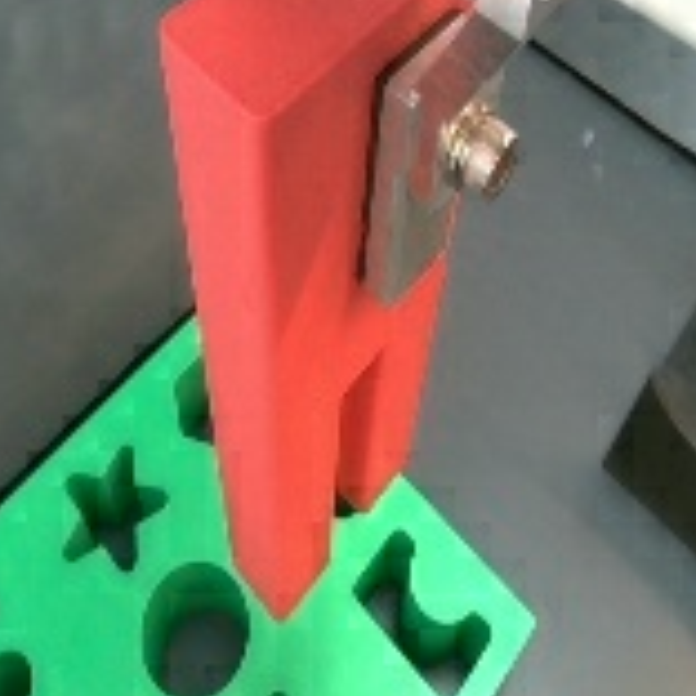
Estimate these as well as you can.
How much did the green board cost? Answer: Can't tell from the photo
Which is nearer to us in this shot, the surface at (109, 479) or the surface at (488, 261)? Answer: I'd say the surface at (109, 479).
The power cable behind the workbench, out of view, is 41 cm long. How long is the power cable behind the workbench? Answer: The power cable is 41 cm long.
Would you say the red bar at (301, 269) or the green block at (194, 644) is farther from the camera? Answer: It's the green block.
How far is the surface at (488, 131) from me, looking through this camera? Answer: 119 mm or so.
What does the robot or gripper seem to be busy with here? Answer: It seems to be working with a shape-sorting board, perhaps fitting a piece into a hole.
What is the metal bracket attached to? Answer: The side of the red piece
